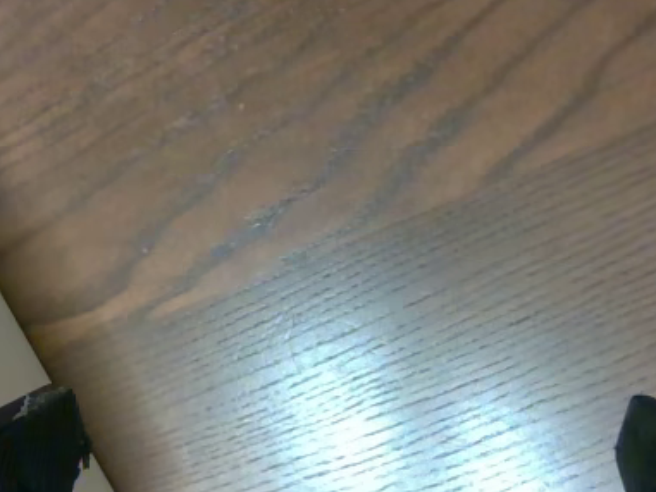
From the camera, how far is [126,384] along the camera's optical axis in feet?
0.794

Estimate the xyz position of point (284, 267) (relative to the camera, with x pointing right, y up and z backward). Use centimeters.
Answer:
(-1.6, -0.8, -21.5)

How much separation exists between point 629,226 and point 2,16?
0.237 meters

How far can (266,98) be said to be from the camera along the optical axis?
0.197 metres

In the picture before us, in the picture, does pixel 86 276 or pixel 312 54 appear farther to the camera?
pixel 86 276

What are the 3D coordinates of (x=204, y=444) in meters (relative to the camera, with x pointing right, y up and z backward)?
(-0.053, -0.086, -0.245)

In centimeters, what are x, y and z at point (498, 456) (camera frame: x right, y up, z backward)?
(6.9, -8.5, -22.4)

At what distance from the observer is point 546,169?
0.189 m

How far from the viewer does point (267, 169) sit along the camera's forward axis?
205mm

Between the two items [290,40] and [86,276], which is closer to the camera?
[290,40]

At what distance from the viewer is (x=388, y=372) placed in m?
0.221

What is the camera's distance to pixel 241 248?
215mm

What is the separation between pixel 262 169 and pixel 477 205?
79 millimetres

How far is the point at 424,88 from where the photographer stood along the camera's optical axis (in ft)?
0.616

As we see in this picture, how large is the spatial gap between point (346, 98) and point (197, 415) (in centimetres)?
14.6

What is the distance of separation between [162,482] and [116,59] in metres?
0.181

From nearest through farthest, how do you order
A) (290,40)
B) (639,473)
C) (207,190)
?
1. (639,473)
2. (290,40)
3. (207,190)

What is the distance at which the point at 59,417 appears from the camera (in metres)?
0.092

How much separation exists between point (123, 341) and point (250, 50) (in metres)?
0.130

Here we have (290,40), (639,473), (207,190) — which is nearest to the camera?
(639,473)

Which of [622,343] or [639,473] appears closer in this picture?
[639,473]

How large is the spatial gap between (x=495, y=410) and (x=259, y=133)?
13.9cm

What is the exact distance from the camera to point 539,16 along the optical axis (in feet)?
0.575
